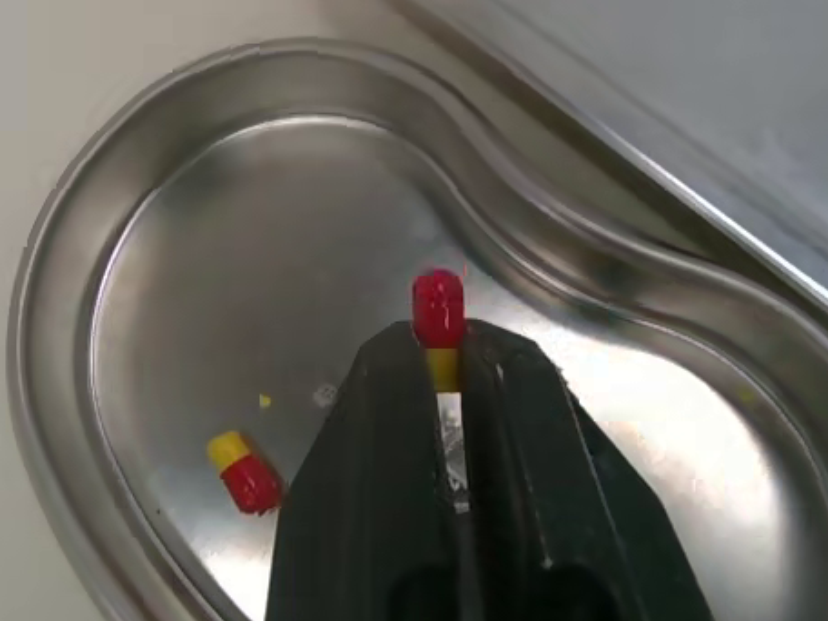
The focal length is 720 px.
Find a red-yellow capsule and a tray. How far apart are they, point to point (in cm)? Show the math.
Red-yellow capsule: pixel (253, 483), depth ~ 14.6 cm
Tray: pixel (244, 226), depth ~ 17.9 cm
Difference across the image ~ 5.5 cm
Depth difference = 17.9 - 14.6 = 3.3 cm
Distance = sqrt(difference across the image**2 + depth difference**2) = sqrt(5.5**2 + 3.3**2) = 6.4 cm
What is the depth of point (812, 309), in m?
0.132
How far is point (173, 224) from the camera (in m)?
0.181
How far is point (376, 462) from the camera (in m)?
0.067
